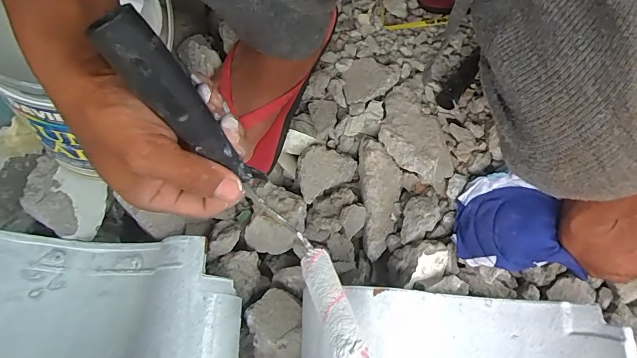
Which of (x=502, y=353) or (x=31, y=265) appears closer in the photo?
(x=502, y=353)

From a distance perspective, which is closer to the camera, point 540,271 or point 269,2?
point 269,2

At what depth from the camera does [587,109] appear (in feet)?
0.810

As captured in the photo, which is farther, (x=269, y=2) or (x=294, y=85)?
(x=294, y=85)

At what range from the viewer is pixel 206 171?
0.245m

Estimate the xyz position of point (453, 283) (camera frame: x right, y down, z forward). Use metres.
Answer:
(0.150, 0.117, 0.439)

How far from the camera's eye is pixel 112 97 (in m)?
0.217

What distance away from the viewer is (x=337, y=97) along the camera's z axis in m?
0.516

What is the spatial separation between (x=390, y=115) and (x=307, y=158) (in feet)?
0.379

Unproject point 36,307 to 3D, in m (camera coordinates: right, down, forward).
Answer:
(-0.333, 0.152, 0.466)

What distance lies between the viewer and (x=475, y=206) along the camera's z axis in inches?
17.75

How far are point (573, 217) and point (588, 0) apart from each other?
0.795 feet

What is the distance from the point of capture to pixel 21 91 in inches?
13.23

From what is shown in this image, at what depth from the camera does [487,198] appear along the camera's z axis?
44.9 centimetres

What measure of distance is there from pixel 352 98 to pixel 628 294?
394 mm

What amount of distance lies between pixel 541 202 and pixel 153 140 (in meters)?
0.415

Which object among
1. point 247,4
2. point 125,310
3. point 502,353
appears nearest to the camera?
point 247,4

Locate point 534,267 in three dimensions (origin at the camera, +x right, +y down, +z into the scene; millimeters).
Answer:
(242, 100, 442)

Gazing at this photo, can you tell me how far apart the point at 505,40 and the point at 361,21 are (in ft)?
0.976

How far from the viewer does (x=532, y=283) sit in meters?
0.454

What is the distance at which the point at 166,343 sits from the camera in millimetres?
410

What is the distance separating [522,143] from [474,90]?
0.226 m

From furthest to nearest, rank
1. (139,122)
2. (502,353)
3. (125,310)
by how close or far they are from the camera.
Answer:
(125,310) → (502,353) → (139,122)
